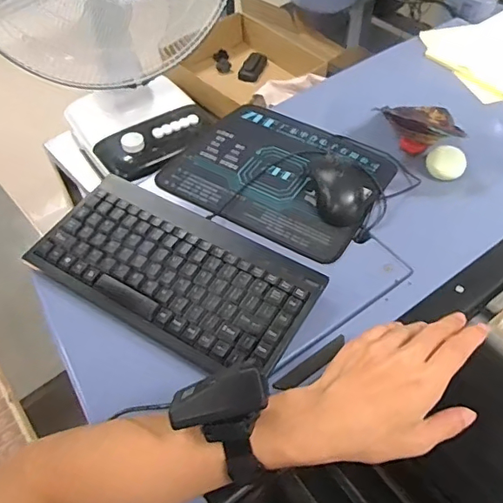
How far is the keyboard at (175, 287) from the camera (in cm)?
51.4
